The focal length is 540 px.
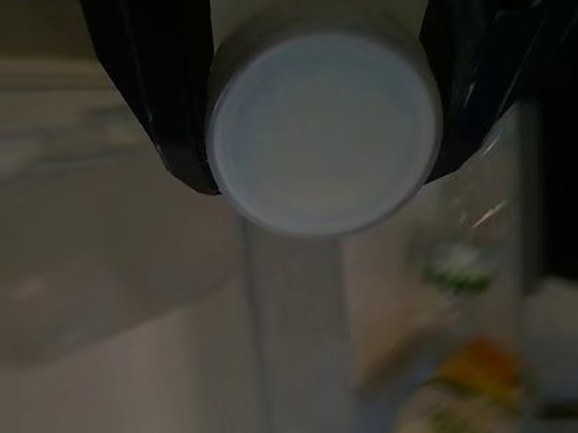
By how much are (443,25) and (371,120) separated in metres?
0.018

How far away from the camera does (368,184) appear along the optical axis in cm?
8.2

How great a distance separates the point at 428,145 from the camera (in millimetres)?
77

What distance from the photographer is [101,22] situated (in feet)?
0.215

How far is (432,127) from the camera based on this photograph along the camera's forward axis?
0.076 metres

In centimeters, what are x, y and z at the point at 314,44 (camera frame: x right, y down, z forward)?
(0.3, -2.2, 7.0)

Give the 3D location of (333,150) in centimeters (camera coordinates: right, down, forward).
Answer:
(0.6, -0.9, 7.9)

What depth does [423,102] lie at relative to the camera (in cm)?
7.4

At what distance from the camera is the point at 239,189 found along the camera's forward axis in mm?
81

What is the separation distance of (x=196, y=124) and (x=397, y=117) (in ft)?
0.091

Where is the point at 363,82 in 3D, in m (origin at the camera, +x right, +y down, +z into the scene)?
(0.010, -0.017, 0.073)

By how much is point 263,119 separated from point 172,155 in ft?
0.050

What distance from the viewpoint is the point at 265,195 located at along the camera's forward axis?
8.2 cm

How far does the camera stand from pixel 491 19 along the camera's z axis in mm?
68

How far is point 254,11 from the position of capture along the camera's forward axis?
80 millimetres
